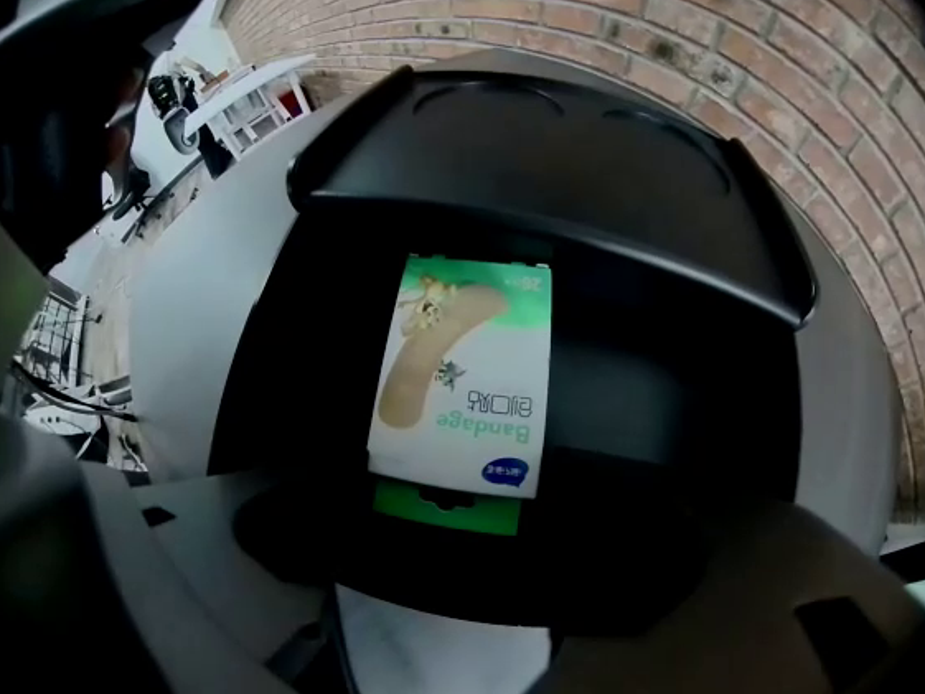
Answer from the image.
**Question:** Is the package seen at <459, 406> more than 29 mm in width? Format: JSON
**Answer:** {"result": true}

